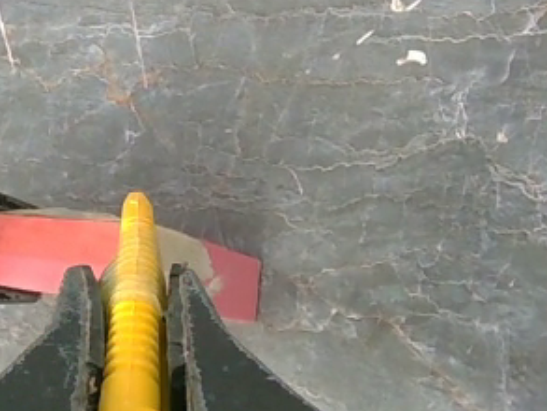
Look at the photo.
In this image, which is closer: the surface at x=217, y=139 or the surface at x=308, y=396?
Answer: The surface at x=308, y=396.
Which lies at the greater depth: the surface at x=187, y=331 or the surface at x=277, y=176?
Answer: The surface at x=277, y=176.
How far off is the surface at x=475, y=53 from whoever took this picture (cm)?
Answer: Roughly 28.2 cm.
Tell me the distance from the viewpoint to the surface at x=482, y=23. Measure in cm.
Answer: Roughly 28.4 cm.
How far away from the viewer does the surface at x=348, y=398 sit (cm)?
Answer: Roughly 26.6 cm.
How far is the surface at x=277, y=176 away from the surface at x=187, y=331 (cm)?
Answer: Roughly 19.0 cm.
